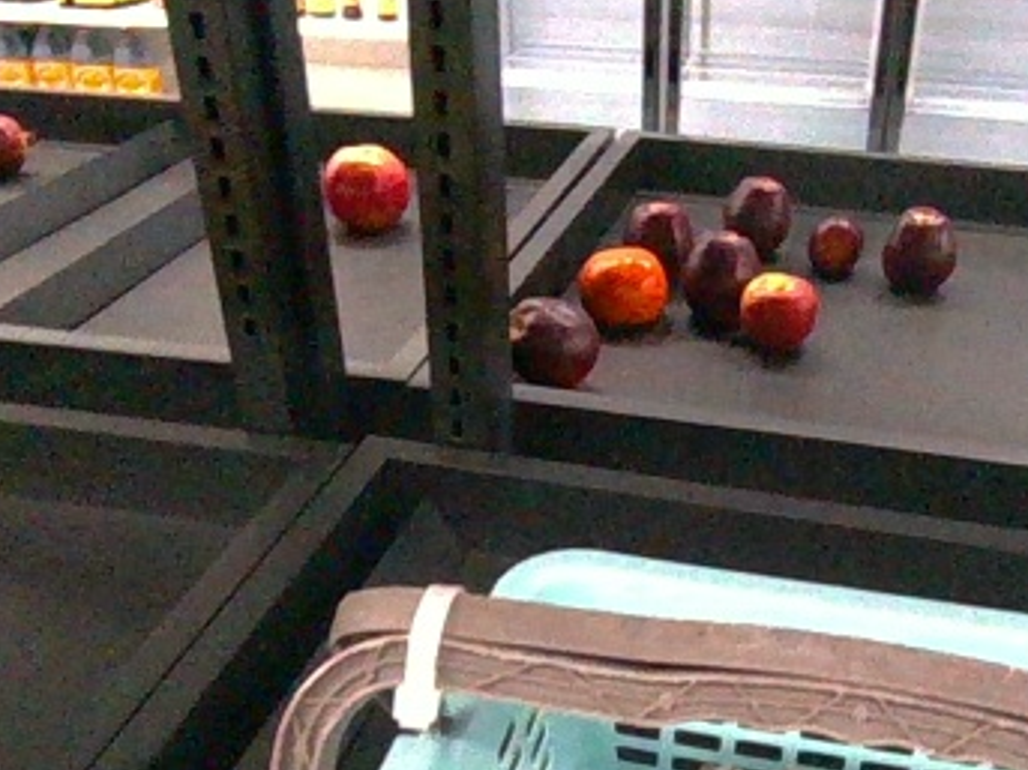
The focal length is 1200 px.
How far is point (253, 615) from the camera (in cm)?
68.1
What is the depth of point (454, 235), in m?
0.750
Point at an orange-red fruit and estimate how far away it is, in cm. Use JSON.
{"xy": [777, 304], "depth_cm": 110.2}
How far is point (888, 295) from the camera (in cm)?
128.3
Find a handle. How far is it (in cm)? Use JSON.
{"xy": [585, 663], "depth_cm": 29.1}
